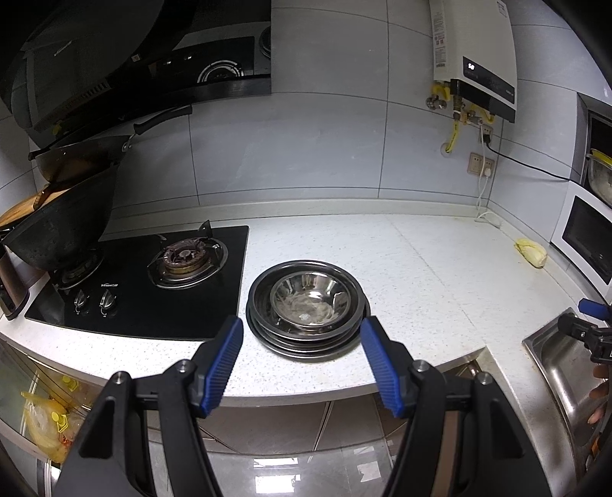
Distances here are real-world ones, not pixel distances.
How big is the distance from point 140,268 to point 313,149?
0.550 meters

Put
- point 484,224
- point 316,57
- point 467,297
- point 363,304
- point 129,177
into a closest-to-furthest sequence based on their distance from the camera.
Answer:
point 363,304, point 467,297, point 316,57, point 129,177, point 484,224

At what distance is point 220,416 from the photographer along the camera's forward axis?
12.98 inches

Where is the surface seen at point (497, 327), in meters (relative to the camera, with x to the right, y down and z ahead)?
(0.378, 0.136, 0.323)

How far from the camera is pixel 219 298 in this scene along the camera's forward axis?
1.302 ft

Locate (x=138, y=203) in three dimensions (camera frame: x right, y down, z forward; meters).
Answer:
(-0.533, -0.174, 0.605)

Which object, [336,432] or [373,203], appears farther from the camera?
[373,203]

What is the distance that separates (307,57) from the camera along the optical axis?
0.449 meters

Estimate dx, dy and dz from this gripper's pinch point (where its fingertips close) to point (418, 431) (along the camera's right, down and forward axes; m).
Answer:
(0.033, 0.014, -0.084)

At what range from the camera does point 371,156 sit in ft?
2.085

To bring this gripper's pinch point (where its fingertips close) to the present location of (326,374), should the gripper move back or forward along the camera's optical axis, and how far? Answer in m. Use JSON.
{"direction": "forward", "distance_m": 0.154}

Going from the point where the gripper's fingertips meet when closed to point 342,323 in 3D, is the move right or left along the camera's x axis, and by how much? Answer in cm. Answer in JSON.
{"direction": "right", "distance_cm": 5.4}

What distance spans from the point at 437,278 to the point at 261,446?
0.674m

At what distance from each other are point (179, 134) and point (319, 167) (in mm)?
421

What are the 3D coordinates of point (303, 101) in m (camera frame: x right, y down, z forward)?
(0.001, -0.415, 0.526)

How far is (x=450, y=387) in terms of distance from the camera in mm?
65

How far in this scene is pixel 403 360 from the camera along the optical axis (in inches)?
3.09

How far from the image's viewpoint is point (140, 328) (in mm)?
319

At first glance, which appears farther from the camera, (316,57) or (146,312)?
(316,57)

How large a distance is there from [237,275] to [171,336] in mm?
180

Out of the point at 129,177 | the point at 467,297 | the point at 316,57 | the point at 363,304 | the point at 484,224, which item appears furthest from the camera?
the point at 484,224

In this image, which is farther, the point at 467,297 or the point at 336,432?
the point at 336,432

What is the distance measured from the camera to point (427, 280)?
45.0 cm

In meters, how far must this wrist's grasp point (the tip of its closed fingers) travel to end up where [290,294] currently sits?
0.260

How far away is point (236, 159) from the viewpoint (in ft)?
1.947

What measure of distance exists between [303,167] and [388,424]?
83.6cm

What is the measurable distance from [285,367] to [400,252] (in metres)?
0.393
